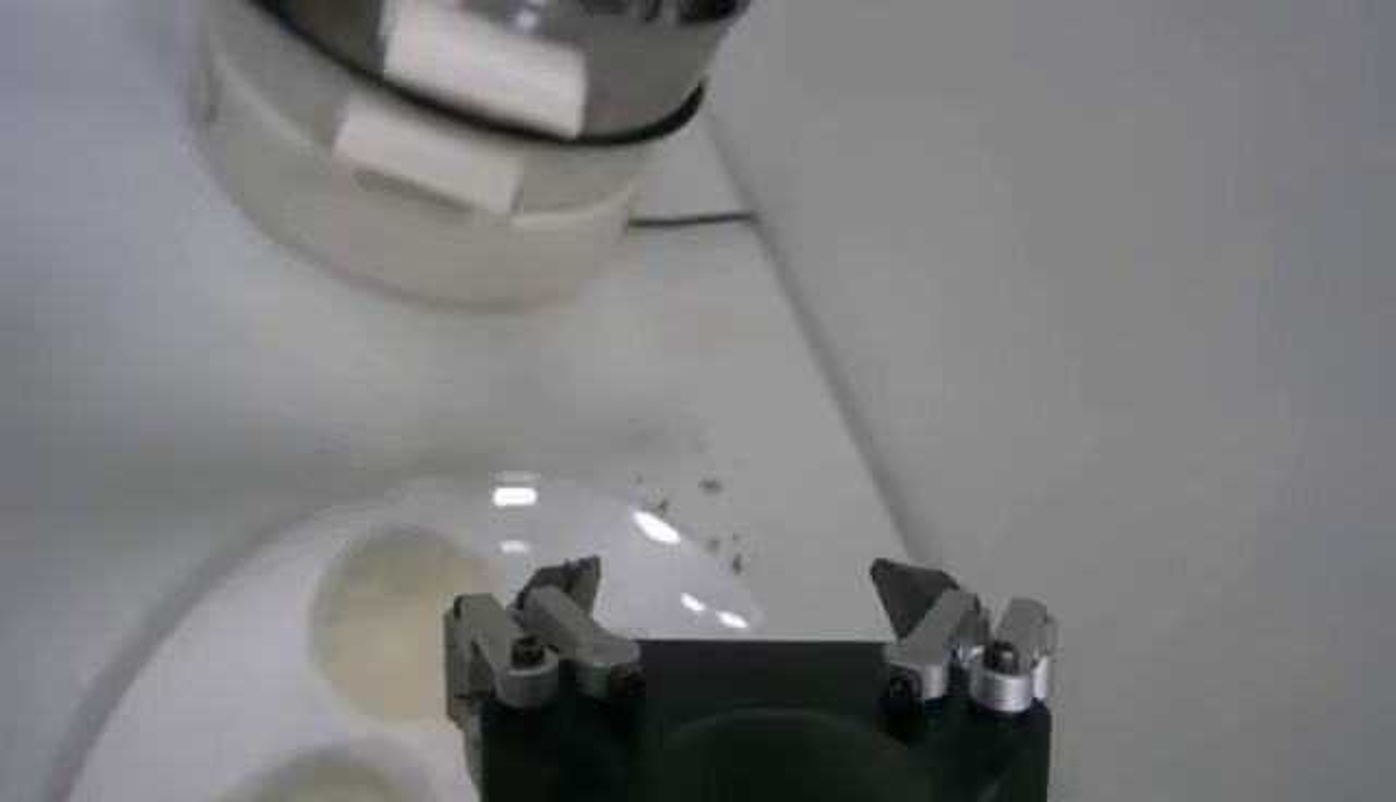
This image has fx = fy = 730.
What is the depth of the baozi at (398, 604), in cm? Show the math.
True span ≈ 7.8 cm
Edge pixels: (361, 704), (426, 533)
Apparent span = sqrt((426 - 361)^2 + (704 - 533)^2) = 183 px
Distance from the camera = focal length * true span / apparent span = 730 * 7.8 / 183 = 31.1 cm
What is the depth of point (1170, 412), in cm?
39.5
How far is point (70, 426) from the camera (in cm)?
31.9
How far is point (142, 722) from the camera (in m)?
0.258
